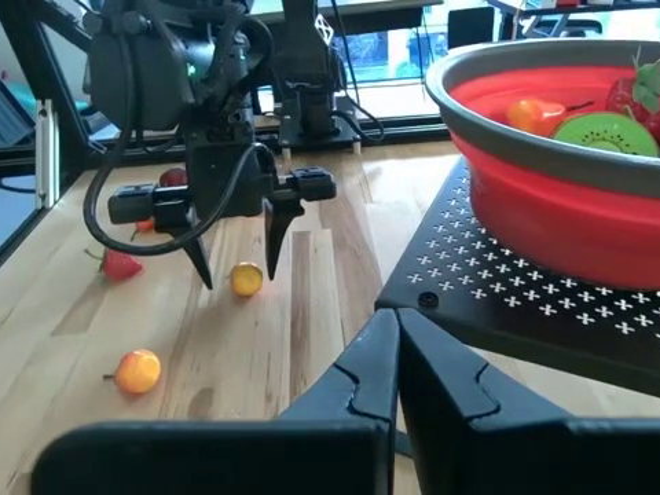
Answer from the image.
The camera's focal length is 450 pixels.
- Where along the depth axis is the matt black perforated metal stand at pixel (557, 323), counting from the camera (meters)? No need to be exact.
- Around 0.19 meters
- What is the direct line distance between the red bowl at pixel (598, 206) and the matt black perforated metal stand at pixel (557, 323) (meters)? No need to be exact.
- Around 0.06 meters
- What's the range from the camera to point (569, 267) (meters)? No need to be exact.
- Around 0.20 meters
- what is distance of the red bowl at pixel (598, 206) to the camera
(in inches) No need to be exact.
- Around 6 inches
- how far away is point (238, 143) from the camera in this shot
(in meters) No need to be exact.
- Around 0.34 meters
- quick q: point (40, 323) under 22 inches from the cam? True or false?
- True
